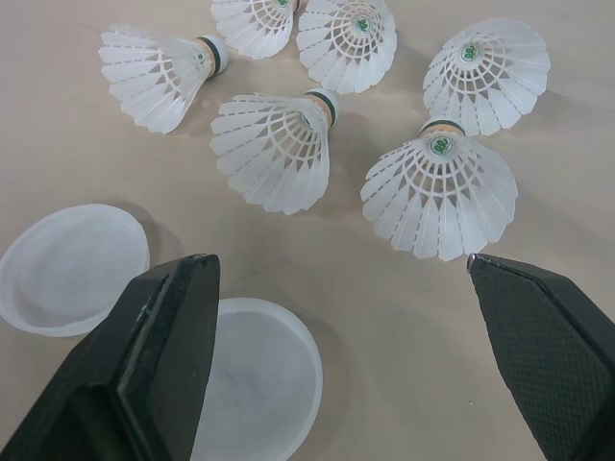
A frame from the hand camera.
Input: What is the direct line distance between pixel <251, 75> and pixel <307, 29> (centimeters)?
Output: 4.7 cm.
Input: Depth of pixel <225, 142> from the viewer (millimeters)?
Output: 196 mm.
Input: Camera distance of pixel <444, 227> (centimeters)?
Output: 16.9 cm.
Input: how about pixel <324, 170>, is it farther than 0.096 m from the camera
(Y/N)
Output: Y.
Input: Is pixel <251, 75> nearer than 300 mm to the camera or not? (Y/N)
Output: Y.
